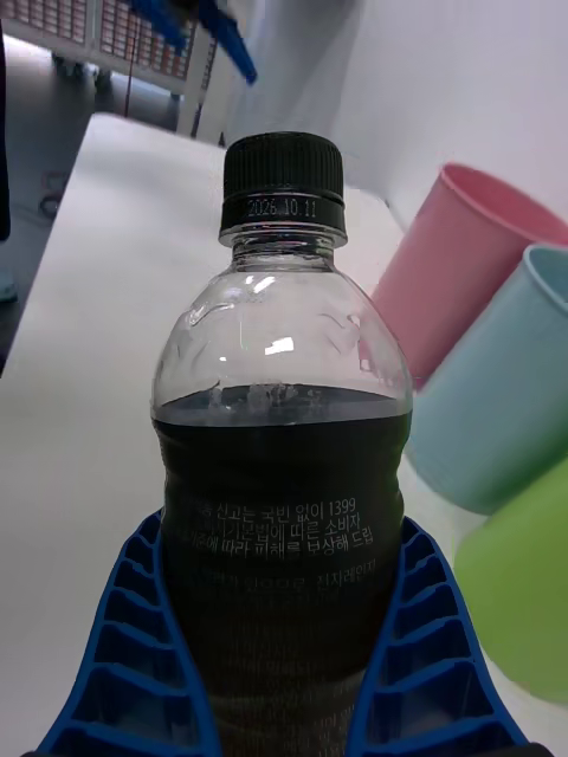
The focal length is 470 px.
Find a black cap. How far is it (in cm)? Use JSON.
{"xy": [278, 178], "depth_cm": 11.2}
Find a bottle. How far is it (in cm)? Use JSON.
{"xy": [283, 424], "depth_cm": 9.6}
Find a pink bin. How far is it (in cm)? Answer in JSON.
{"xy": [466, 234], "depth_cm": 45.1}
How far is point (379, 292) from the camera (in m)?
0.567
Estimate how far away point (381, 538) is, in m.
0.110
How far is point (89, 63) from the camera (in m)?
3.080
